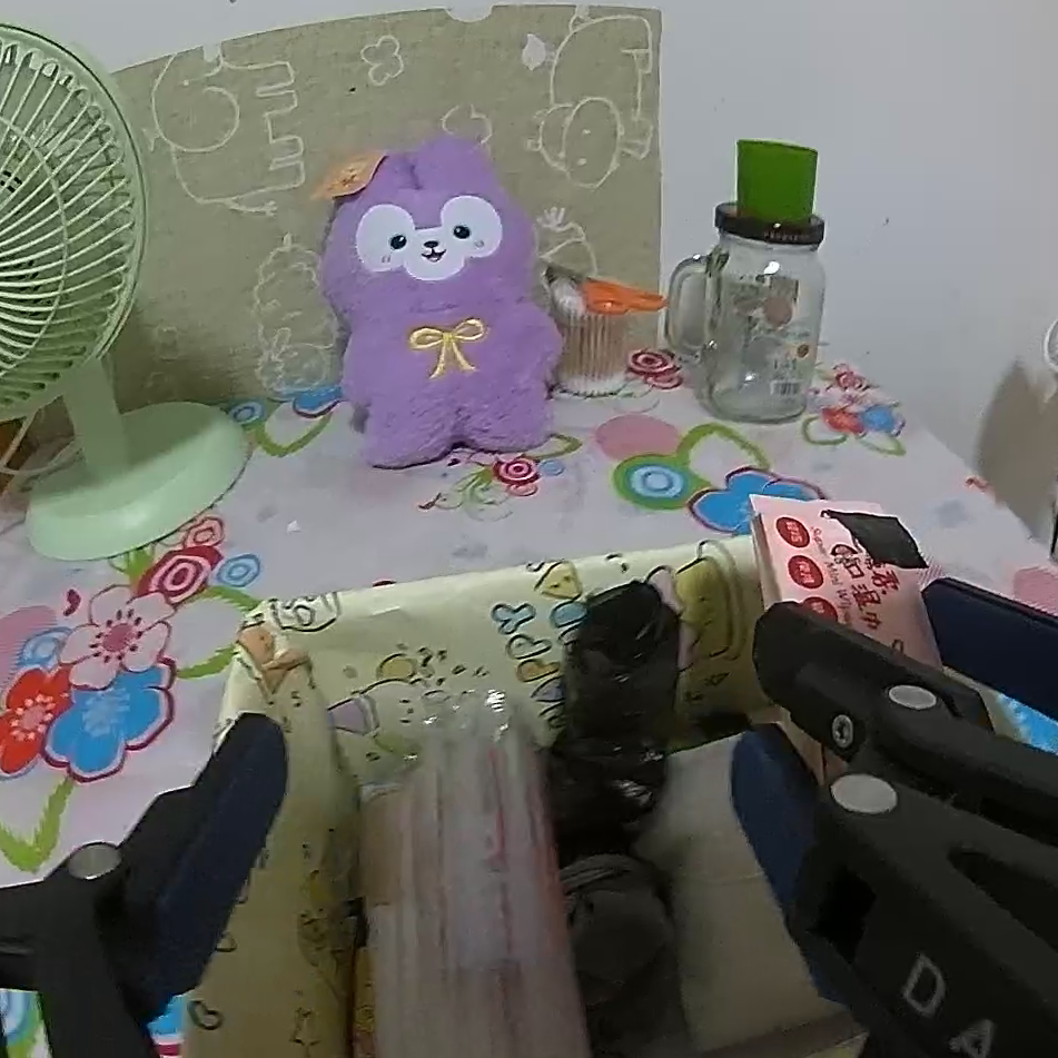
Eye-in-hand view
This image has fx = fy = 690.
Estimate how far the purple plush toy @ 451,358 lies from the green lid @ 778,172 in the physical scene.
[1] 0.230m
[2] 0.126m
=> [1]
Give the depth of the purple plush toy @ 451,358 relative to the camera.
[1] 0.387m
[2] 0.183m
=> [1]
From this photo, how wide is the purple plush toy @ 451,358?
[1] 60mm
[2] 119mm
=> [2]
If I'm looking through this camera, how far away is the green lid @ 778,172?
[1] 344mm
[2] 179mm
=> [1]
